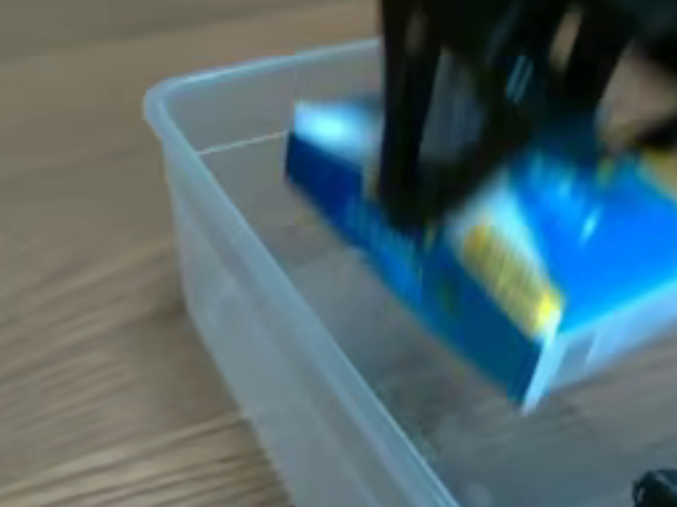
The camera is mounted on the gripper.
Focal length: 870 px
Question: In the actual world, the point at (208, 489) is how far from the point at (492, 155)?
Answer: 158 millimetres

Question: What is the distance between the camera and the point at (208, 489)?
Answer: 300 millimetres

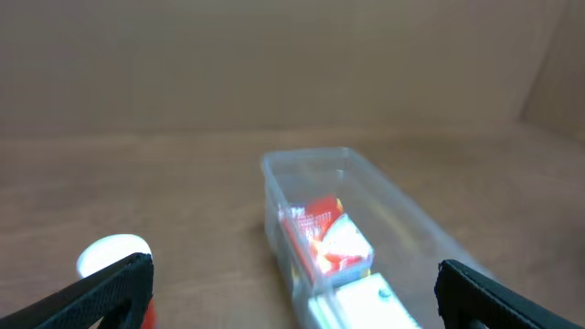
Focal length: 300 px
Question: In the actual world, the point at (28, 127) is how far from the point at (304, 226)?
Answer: 523 millimetres

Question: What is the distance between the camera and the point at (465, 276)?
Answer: 80 millimetres

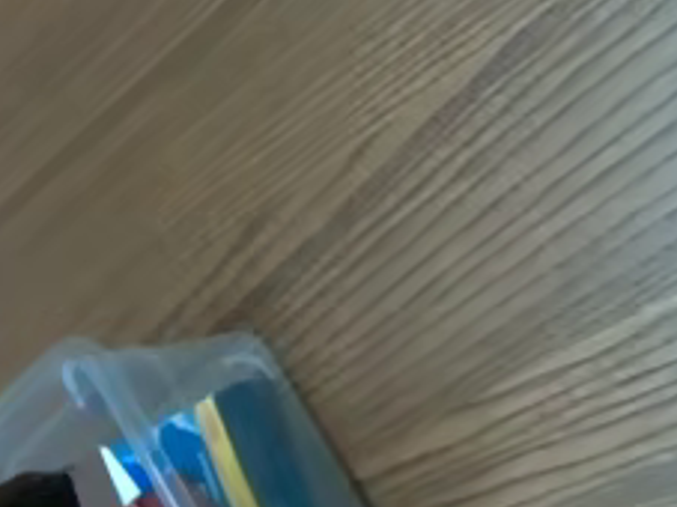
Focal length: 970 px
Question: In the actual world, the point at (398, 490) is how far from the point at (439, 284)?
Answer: 94 millimetres

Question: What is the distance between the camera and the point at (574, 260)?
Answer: 373 millimetres

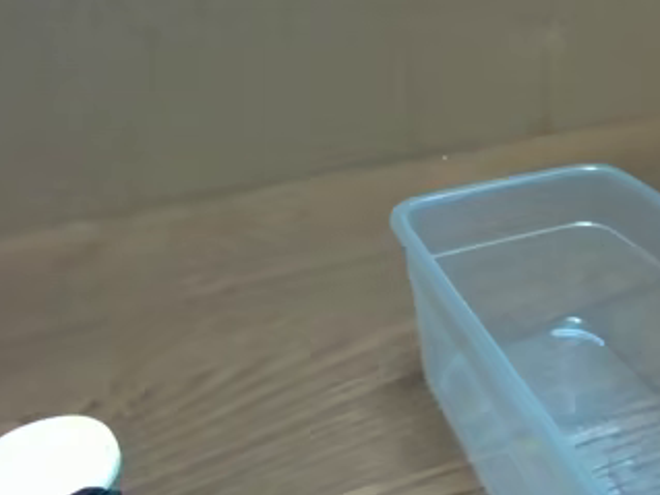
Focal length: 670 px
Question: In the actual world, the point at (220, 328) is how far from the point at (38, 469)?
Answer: 278 millimetres

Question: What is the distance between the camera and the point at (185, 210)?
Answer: 600 millimetres

